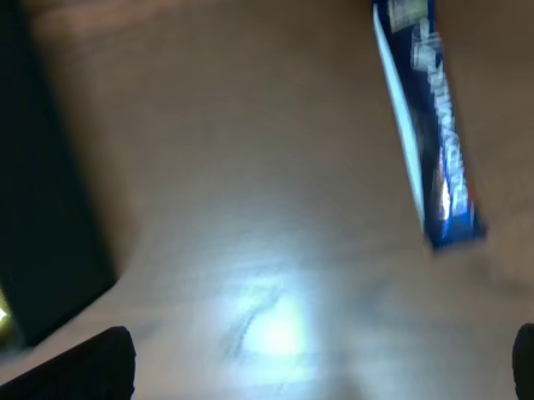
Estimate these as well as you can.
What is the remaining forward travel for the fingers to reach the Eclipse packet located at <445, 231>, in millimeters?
121 mm
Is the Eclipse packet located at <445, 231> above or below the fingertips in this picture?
Above
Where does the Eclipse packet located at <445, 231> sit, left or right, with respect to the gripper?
Right
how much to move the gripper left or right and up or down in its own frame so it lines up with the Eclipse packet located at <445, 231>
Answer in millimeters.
Right: 70 mm and down: 28 mm
